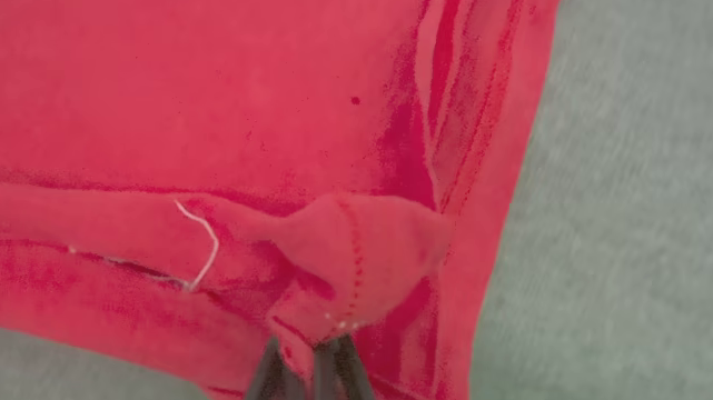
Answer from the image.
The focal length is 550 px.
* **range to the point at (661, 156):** 0.158 metres.
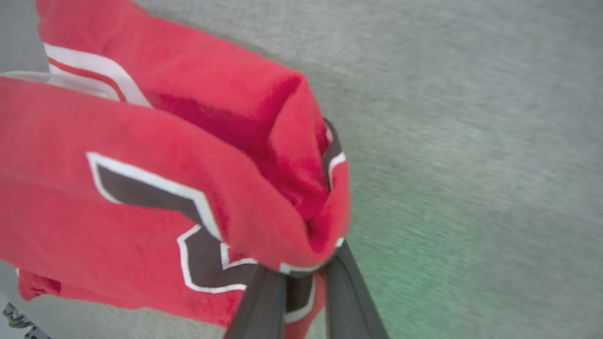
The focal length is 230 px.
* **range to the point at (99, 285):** 0.120 metres.
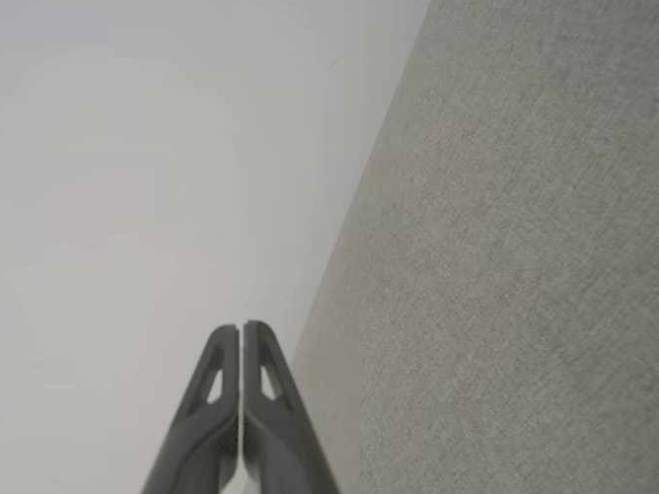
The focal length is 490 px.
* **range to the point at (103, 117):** 0.475 metres.
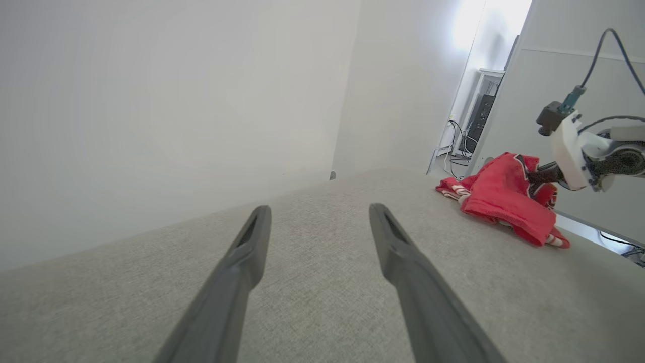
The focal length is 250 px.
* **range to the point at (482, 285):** 0.218 metres.
